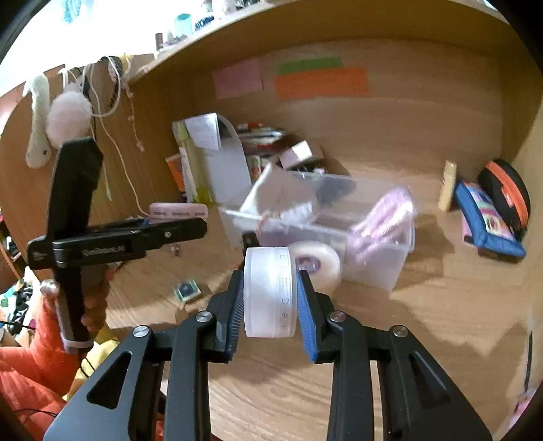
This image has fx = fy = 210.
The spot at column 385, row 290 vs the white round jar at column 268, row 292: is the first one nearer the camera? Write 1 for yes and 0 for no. 0
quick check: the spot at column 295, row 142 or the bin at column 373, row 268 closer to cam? The bin at column 373, row 268 is closest.
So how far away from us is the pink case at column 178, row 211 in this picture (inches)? Roughly 7.3 inches.
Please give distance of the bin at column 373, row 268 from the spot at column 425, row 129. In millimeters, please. Just about 317 millimeters.
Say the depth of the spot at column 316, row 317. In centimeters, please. Close to 7.8 centimeters.
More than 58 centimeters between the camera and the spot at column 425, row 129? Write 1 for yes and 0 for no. 0
